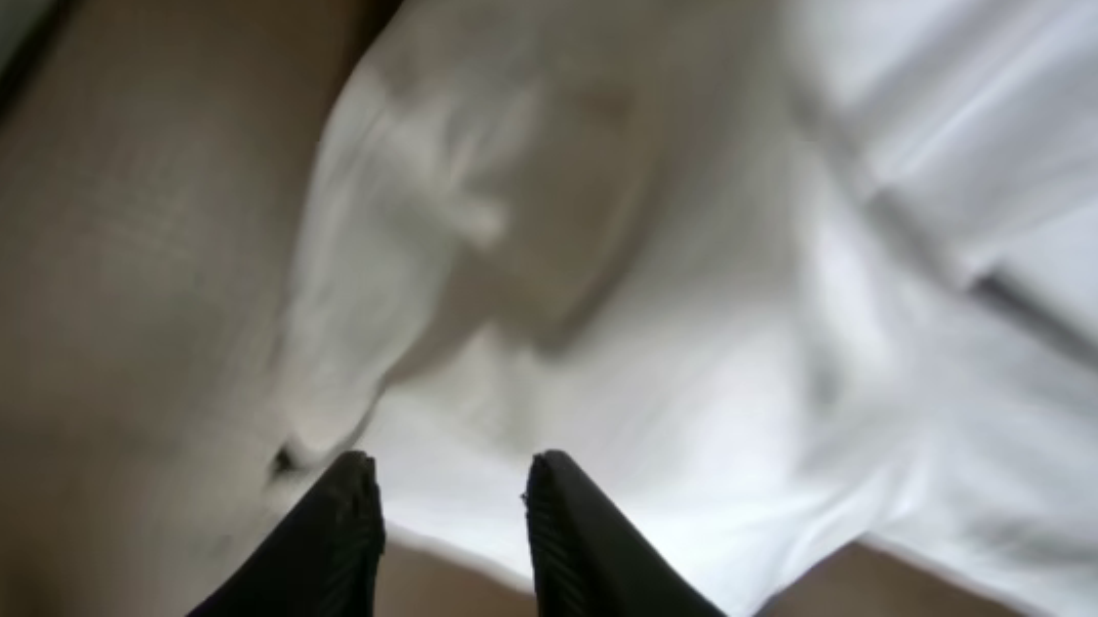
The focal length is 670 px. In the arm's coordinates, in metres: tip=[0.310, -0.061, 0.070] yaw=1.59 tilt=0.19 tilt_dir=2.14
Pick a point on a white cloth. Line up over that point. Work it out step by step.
White cloth: pixel (718, 117)
Going straight down, the gripper lands at: (402, 273)
Error right in the image ≈ 0.078 m
Error up in the image ≈ 0.039 m
Image right, in the arm's axes = (cos(yaw), sin(yaw)) = (cos(1.59), sin(1.59)) = (-0.019, 1.000)
Image up, in the arm's axes = (-sin(yaw), cos(yaw)) = (-1.000, -0.019)
Move = error right × image right + error up × image up = 0.078 × (-0.019, 1.000) + 0.039 × (-1.000, -0.019) = (-0.040, 0.077) m
Goal = tip + move = (0.310, -0.061) + (-0.040, 0.077) = (0.270, 0.016) m
Distance to move = √((-0.040)² + 0.077²) = 0.087 m
Lined up before the move (within 0.02 m)? 0.087 ≥ 0.02, so no
